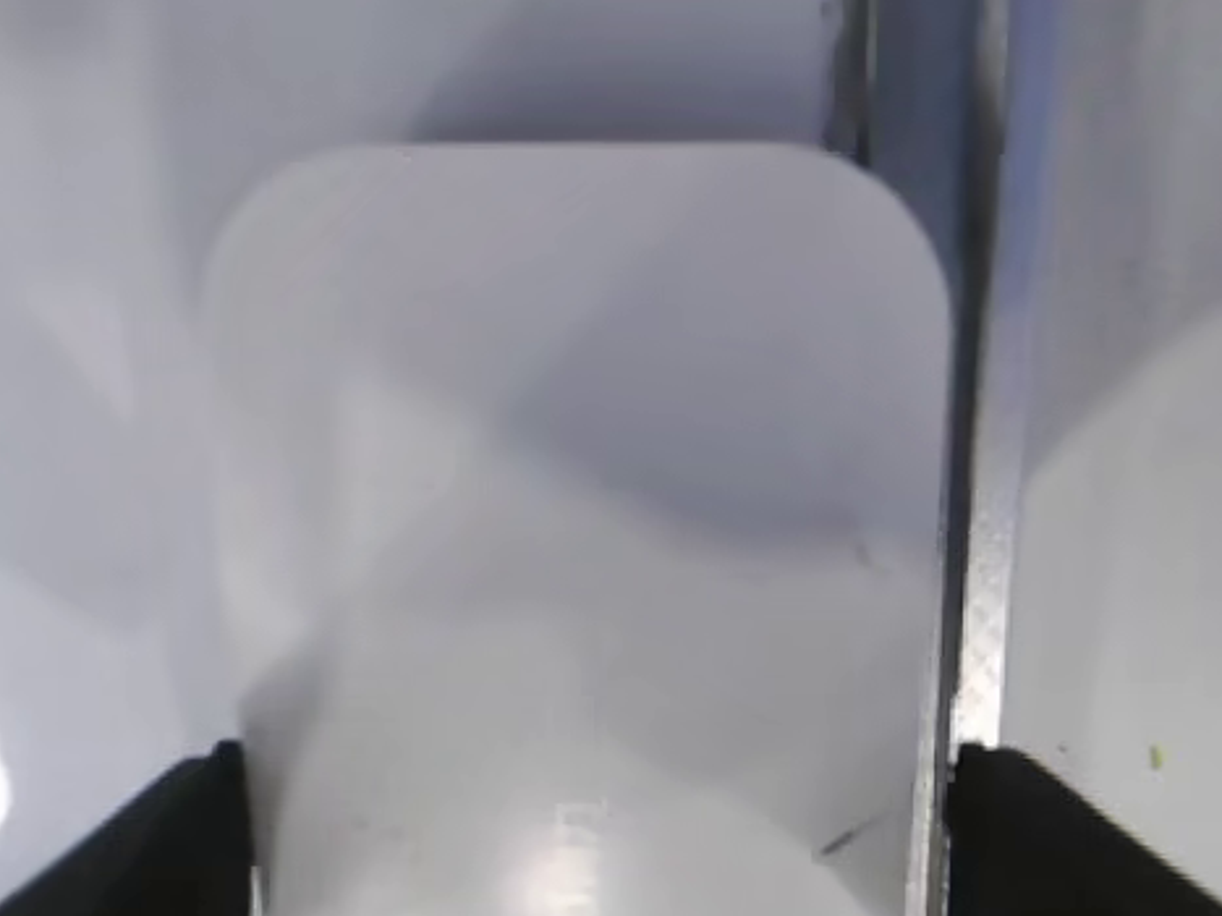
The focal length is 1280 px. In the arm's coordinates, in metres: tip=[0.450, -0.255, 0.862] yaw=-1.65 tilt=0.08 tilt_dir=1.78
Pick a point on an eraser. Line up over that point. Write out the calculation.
Eraser: at (579, 618)
Going straight down, the gripper lands at: (595, 836)
Offset right in the image ≈ -0.002 m
Offset up in the image ≈ 0.022 m
Image right, in the arm's axes = (cos(yaw), sin(yaw)) = (cos(-1.65), sin(-1.65)) = (-0.079, -0.997)
Image up, in the arm's axes = (-sin(yaw), cos(yaw)) = (0.997, -0.079)
Move = offset right · image right + offset up · image up = -0.002 · (-0.079, -0.997) + 0.022 · (0.997, -0.079) = (0.022, 0.000) m
Goal = tip + move = (0.450, -0.255) + (0.022, 0.000) = (0.472, -0.255) m
Distance to move = √(0.022² + 0.000²) = 0.022 m
Already lined up (within 0.02 m)? 0.022 ≥ 0.02, so no
